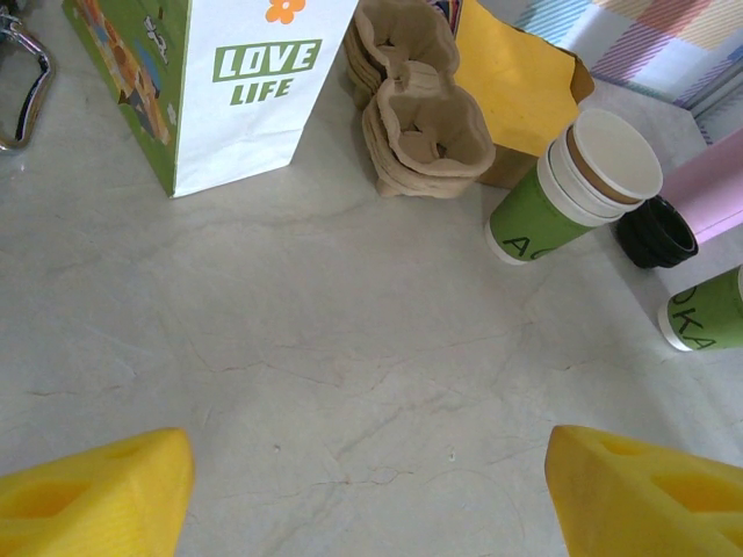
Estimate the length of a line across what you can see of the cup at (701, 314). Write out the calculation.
Physical size ≈ 6.9 cm
Edges: (700, 285), (704, 350)
Size in pixels = √((704 − 700)² + (350 − 285)²) = 65 px
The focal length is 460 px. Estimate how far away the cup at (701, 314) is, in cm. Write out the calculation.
Distance = focal length × physical size / size in pixels = 460 × 6.9 / 65 = 48.8 cm
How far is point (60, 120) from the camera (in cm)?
34.8
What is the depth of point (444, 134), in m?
0.437
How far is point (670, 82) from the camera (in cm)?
78.3
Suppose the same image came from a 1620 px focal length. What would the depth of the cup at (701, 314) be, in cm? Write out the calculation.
Distance = focal length × physical size / size in pixels = 1620 × 6.9 / 65 = 172.0 cm
